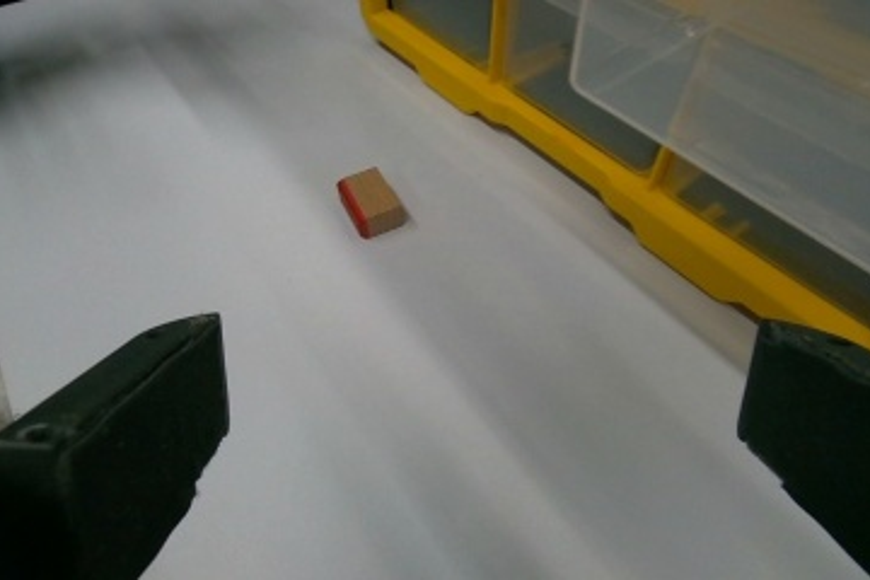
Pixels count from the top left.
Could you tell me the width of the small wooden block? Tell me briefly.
0.026 m
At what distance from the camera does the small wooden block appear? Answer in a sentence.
Its depth is about 0.279 m.
